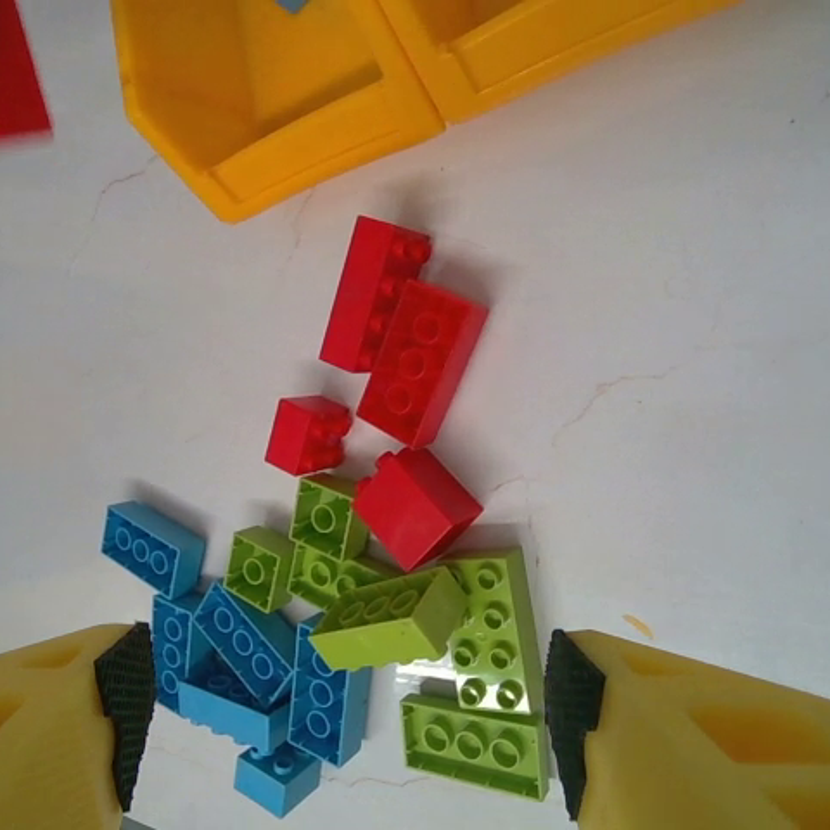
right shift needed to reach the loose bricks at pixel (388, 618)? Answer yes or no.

yes

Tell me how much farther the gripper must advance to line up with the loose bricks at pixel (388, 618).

Around 5.5 in to go.

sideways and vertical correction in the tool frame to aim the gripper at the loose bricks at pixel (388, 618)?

You'd move 0.6 in right and 4.9 in down.

